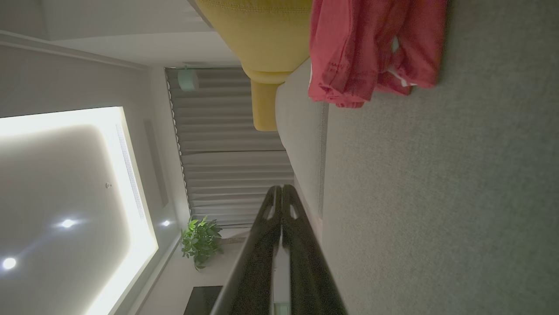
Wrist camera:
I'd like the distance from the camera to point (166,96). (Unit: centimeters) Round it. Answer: Relative to the camera, point (166,96) sits at a depth of 338 centimeters.
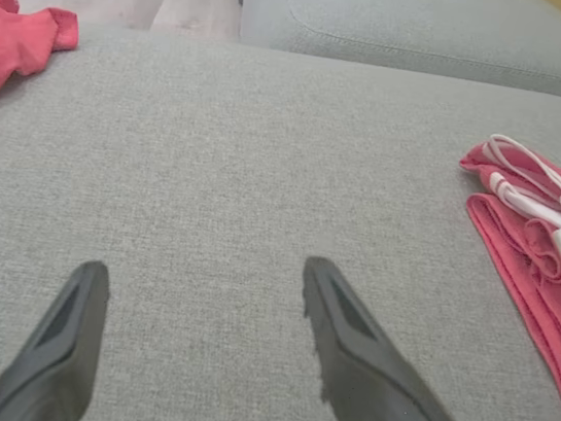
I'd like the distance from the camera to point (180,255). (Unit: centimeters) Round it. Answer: Relative to the camera, point (180,255) sits at a depth of 23 centimeters.
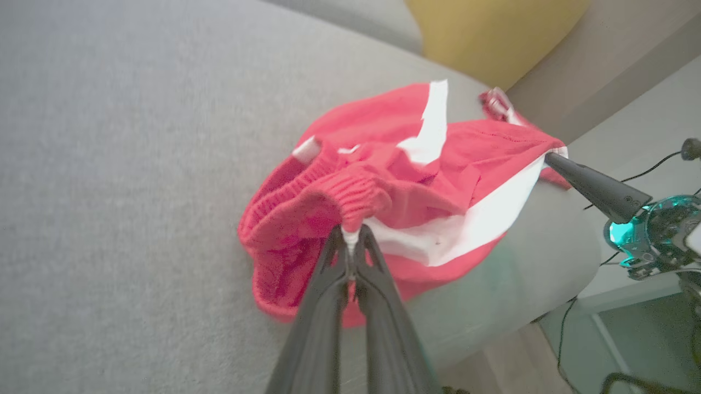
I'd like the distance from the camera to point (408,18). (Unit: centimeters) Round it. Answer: Relative to the camera, point (408,18) sits at a depth of 66 centimeters.
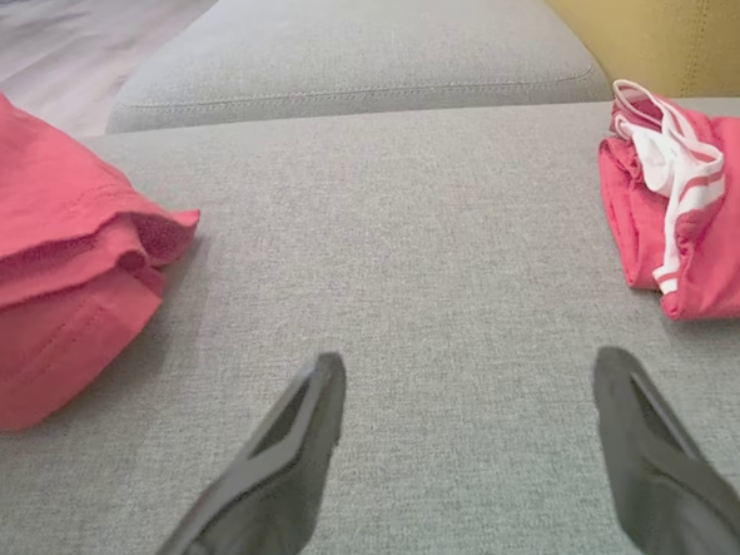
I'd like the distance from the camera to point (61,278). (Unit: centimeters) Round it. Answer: Relative to the camera, point (61,278) sits at a depth of 21 centimeters.
